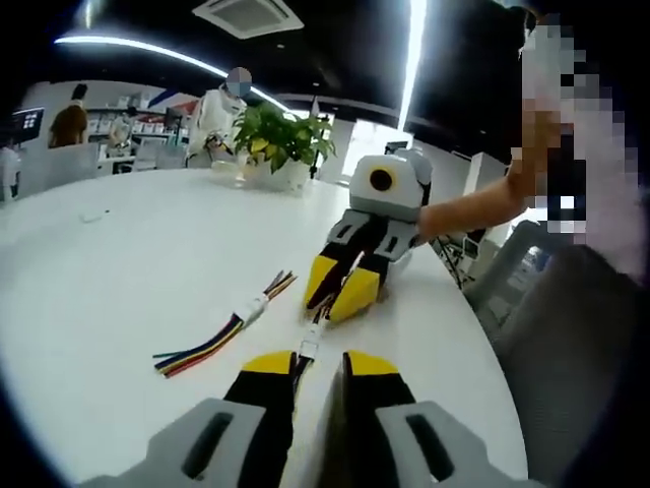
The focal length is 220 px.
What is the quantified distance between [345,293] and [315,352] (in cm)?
4.9

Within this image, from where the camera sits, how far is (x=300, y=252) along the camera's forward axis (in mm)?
285

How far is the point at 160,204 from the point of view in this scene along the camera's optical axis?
328mm

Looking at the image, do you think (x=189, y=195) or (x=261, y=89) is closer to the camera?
(x=189, y=195)

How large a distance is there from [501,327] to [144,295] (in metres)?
0.377

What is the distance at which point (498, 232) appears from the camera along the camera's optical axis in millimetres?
3075

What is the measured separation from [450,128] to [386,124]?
5.533 ft

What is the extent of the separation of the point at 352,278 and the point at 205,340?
0.117 metres

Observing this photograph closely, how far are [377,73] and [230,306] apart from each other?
409.9cm

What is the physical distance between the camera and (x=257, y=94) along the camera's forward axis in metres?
4.127

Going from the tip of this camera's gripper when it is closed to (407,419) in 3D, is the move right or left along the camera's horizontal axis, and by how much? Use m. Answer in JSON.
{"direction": "right", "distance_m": 0.033}

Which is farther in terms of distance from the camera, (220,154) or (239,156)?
(220,154)

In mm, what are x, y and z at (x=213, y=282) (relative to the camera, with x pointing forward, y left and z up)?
(174, 100, -27)

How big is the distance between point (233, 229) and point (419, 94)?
13.592 ft

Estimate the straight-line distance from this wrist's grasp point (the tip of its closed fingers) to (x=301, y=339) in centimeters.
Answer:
2.6

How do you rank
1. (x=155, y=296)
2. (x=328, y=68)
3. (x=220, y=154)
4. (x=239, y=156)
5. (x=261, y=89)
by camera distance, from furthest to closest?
(x=261, y=89) > (x=328, y=68) > (x=220, y=154) > (x=239, y=156) > (x=155, y=296)

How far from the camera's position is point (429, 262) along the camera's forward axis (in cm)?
39.7

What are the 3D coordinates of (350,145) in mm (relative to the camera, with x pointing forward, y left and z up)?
(4885, -669, 2665)

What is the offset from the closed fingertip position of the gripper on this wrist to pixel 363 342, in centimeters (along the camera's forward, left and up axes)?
(3.0, -3.3, -1.9)

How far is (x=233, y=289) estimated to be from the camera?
6.87 inches

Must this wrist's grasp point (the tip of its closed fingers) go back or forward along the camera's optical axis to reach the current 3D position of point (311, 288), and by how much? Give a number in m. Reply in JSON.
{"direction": "forward", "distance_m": 0.039}

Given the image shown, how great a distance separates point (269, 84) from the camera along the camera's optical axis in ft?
12.887

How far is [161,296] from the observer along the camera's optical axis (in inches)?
5.25

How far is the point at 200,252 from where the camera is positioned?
0.214 metres

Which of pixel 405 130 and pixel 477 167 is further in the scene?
pixel 405 130

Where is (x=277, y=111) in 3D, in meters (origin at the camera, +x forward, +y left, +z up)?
(0.601, 0.157, 0.477)

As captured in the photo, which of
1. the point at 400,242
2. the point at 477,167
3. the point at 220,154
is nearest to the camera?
the point at 400,242
